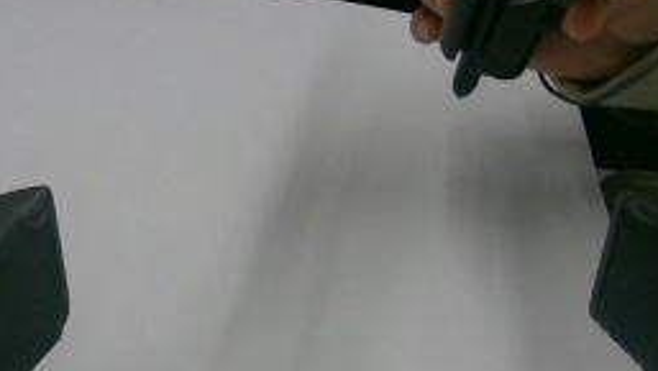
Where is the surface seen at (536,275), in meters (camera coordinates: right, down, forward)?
(0.101, 0.044, 0.276)

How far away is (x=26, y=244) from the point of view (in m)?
0.072

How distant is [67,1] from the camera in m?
0.460

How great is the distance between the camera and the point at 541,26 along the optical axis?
0.153 meters

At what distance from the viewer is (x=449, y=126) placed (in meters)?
0.381

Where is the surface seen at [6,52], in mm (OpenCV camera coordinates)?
(-227, -94, 381)

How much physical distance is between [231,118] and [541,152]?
7.85 inches

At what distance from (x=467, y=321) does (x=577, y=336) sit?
4.9 centimetres

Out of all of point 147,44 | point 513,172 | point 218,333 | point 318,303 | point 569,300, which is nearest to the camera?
point 218,333

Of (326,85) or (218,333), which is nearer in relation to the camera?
(218,333)

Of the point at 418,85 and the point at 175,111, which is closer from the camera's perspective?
the point at 175,111

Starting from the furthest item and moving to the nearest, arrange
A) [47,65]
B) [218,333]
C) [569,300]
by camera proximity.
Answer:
1. [47,65]
2. [569,300]
3. [218,333]

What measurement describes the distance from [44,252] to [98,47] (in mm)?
370

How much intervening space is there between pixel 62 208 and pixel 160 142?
74mm

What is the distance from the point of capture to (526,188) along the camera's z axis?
0.335m

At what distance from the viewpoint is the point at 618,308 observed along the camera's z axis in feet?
0.263

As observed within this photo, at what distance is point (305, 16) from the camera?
0.498 metres

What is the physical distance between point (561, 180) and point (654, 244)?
28.7cm

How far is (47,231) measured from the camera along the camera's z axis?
7.7 cm

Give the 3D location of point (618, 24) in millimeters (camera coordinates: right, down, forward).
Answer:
(122, -68, 249)

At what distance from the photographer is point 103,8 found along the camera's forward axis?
0.458 m

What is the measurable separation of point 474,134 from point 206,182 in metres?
0.183

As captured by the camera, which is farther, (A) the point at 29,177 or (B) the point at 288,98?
(B) the point at 288,98
